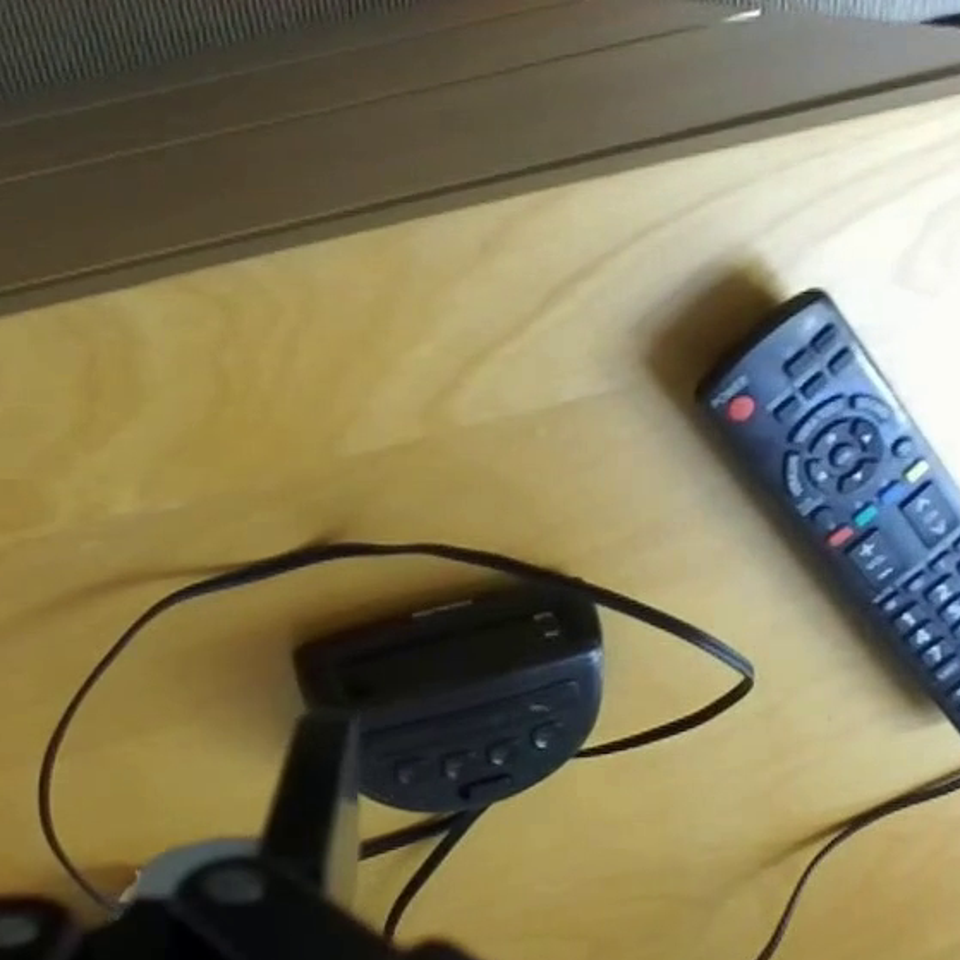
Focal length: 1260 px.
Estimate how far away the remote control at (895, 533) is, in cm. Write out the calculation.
True span ≈ 5.1 cm
Edges: (828, 580), (959, 491)
Apparent span = √((959 − 828)² + (580 − 491)²) = 158 px
Distance = focal length × true span / apparent span = 1260 × 5.1 / 158 = 40.7 cm
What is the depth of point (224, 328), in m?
0.36
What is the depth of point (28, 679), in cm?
40.0
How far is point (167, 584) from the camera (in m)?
0.40
